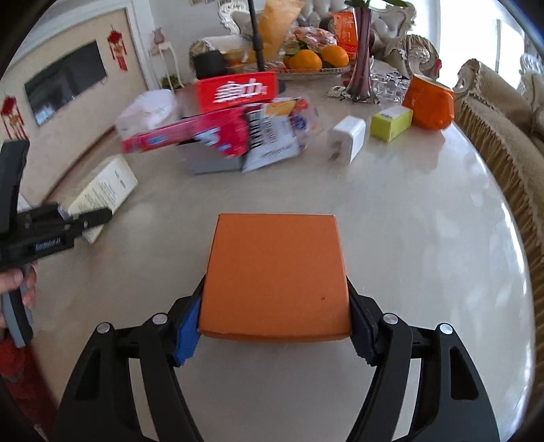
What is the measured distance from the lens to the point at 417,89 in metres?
0.22

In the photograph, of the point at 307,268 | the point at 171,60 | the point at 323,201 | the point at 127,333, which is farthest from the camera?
the point at 171,60

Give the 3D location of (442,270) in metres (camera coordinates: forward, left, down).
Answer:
(0.117, -0.126, 0.034)

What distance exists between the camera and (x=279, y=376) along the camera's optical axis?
94 mm

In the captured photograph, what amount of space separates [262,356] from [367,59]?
44.3 cm

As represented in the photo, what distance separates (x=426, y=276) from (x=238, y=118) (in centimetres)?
19.9

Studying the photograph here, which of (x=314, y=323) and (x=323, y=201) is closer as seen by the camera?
(x=314, y=323)

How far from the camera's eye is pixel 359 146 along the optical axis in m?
0.20

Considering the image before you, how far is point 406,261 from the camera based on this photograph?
0.418 ft

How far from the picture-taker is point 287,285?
94mm

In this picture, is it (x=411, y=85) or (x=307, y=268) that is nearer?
(x=307, y=268)

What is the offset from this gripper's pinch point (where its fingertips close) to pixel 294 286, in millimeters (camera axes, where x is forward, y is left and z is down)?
(-36, -8, -8)

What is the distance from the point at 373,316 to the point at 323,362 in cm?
4.7

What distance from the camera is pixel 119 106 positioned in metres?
2.07

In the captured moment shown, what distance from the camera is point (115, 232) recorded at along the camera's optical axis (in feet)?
0.58

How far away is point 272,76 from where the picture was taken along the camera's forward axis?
0.629 ft

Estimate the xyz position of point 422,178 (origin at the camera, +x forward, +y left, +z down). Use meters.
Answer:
(0.178, -0.157, -0.049)

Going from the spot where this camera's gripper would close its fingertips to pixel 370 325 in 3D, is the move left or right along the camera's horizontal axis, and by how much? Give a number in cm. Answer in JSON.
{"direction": "right", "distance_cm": 3.6}

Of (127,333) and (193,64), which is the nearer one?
(127,333)

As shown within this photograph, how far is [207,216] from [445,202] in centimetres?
22.9

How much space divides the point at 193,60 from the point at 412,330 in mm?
617

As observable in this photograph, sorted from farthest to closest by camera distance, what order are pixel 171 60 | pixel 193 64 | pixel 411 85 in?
1. pixel 171 60
2. pixel 193 64
3. pixel 411 85

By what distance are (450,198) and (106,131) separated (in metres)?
3.46

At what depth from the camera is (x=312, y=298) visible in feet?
0.29

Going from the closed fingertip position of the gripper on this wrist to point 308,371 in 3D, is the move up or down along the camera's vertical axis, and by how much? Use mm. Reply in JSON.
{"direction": "down", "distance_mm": 45}

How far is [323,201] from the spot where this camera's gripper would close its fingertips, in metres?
0.08

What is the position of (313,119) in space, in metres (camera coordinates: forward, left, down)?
(0.187, -0.038, -0.104)
